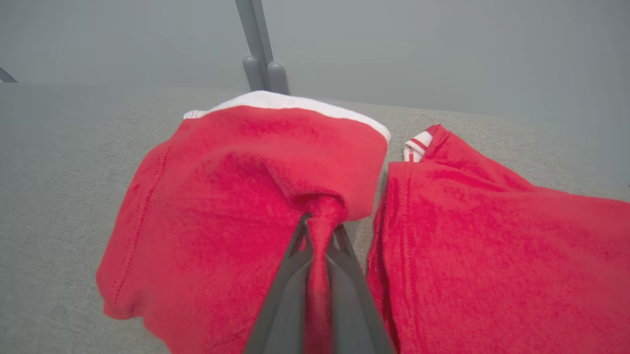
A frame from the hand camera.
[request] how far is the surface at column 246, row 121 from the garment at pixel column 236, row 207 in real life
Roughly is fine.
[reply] 2 inches.
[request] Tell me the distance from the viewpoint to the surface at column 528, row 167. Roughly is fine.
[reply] 9 inches.
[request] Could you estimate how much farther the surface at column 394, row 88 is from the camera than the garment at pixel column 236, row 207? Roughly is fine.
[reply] 15 inches.
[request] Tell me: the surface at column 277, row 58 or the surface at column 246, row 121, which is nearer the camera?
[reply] The surface at column 246, row 121.
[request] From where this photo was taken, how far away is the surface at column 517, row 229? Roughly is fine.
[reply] 6 inches.
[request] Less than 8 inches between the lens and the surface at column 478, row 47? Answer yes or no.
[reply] No.
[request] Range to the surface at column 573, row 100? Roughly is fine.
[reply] 17 inches.
